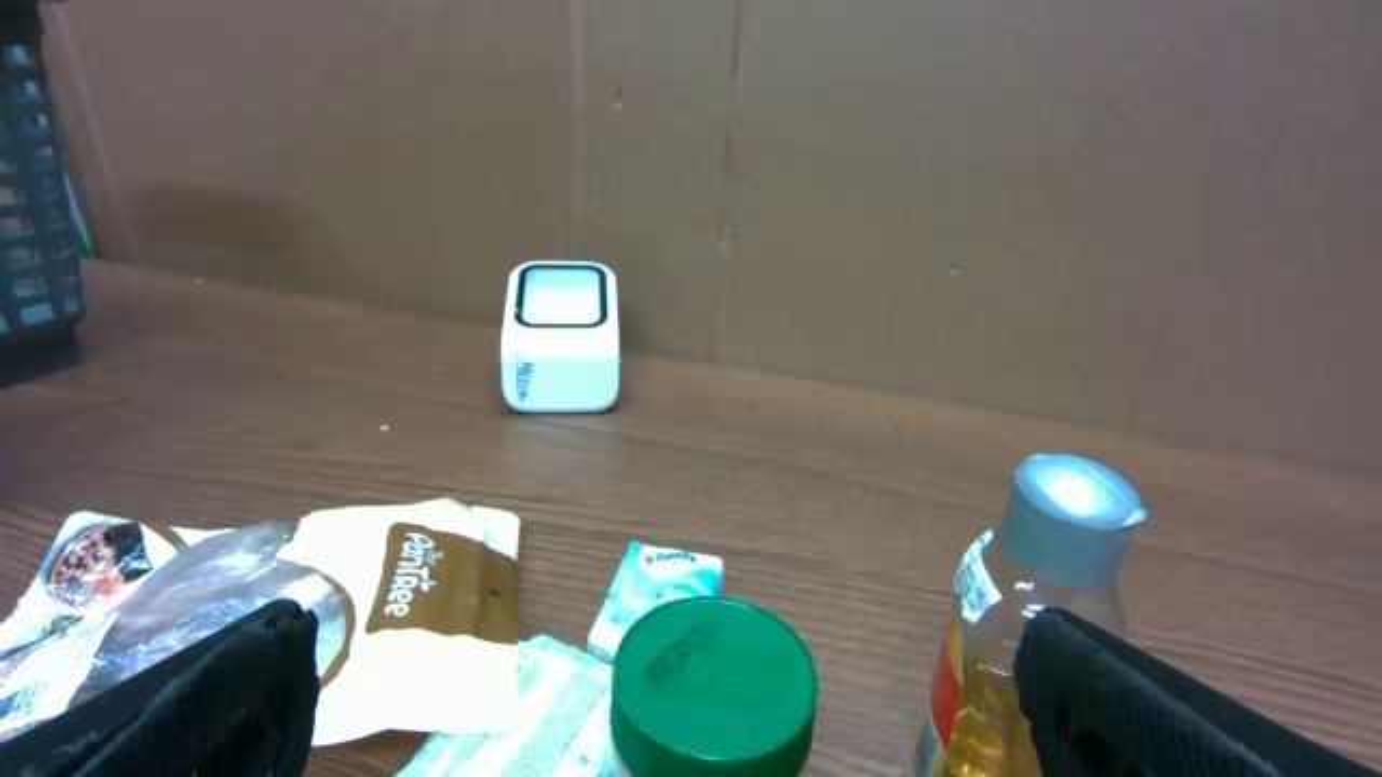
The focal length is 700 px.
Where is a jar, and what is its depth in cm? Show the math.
Position in the image: (713, 693)
Opposite edges: (612, 687), (817, 687)
Size in the image = 817 - 612 = 205 px
True size ≈ 6.3 cm
Distance from the camera = focal length * true size / size in the image = 700 * 6.3 / 205 = 21.5 cm
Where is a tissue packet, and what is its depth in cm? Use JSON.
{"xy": [664, 575], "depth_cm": 34.3}
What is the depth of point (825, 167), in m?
0.558
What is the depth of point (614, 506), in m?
0.437
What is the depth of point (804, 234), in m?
0.584
